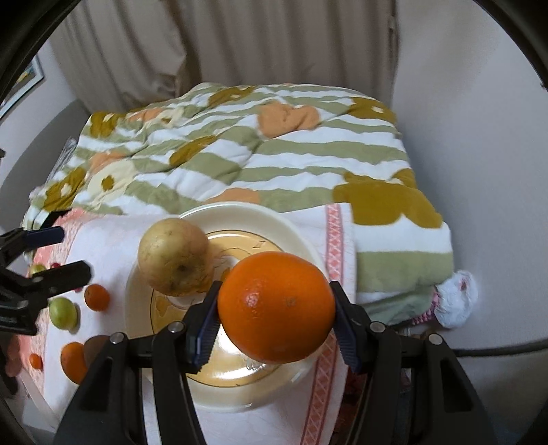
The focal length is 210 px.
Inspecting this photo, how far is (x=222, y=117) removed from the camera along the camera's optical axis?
72.9cm

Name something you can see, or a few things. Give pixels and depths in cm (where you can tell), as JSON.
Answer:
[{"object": "cream plate", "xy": [246, 214], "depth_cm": 21.6}, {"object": "crumpled white bag", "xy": [455, 297]}, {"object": "white wall", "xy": [479, 137]}, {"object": "green-striped floral quilt", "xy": [260, 147], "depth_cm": 62.6}, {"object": "yellow-brown pear", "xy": [174, 256], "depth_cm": 15.6}]

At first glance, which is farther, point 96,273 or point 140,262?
point 96,273

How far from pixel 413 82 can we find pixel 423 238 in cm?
77.5

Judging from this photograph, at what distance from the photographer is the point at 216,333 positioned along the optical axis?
0.290 feet

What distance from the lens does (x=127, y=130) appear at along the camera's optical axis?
2.460ft

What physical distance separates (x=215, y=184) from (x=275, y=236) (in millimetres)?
380

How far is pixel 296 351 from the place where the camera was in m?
0.08

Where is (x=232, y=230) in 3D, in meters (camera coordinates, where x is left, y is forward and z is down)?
(0.046, 0.228, -0.004)

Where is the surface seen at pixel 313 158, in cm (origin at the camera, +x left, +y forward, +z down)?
(-10.9, 55.9, -21.1)

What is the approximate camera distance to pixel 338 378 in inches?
5.49

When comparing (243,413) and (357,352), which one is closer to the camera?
(357,352)

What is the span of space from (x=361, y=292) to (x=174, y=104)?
117.5 centimetres

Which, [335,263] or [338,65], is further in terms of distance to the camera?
[338,65]

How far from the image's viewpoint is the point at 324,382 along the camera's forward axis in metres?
0.14

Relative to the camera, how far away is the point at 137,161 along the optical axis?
0.63 meters

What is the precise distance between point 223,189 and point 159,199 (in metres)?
0.17

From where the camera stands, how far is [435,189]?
0.58 meters
